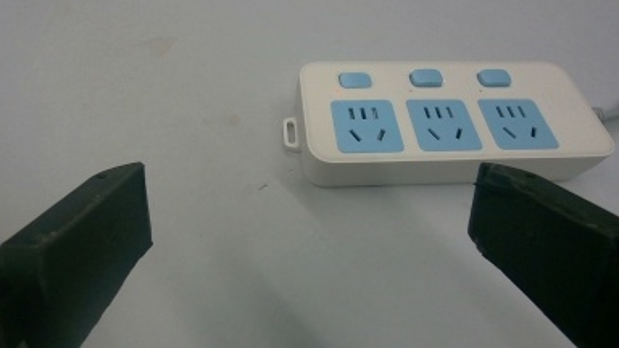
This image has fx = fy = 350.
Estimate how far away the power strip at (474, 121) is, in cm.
19.5
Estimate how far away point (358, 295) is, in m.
0.166
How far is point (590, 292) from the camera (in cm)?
6.5
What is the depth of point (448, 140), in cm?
18.1
